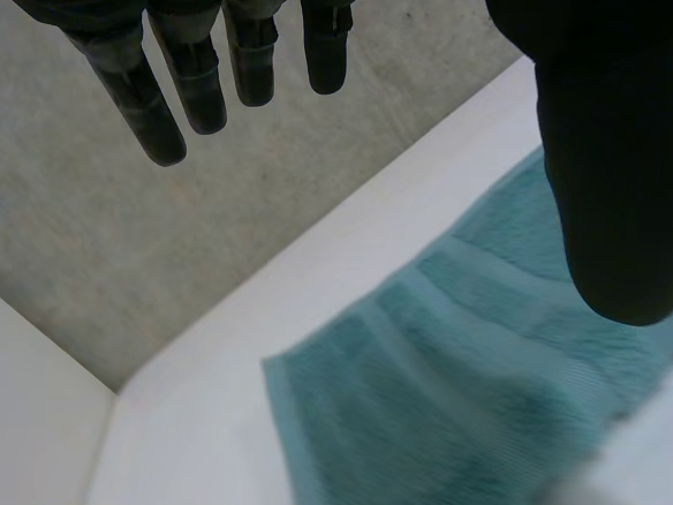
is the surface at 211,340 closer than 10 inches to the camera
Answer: no
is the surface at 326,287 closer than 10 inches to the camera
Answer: no
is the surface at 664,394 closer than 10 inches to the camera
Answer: yes
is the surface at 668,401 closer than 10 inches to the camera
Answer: yes
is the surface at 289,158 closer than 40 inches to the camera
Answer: yes
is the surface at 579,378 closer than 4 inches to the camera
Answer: no
